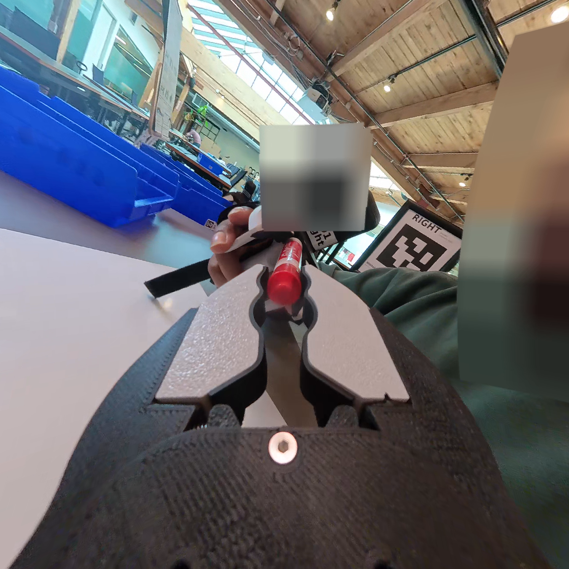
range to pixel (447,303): 35.1 centimetres.
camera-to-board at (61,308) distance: 20.8 centimetres.
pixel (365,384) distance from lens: 6.7 centimetres.
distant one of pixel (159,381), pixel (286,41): Pixel (286,41).
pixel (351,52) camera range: 358.1 centimetres.
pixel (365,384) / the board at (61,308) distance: 25.9 centimetres.
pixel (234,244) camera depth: 18.9 centimetres.
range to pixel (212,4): 437.2 centimetres.
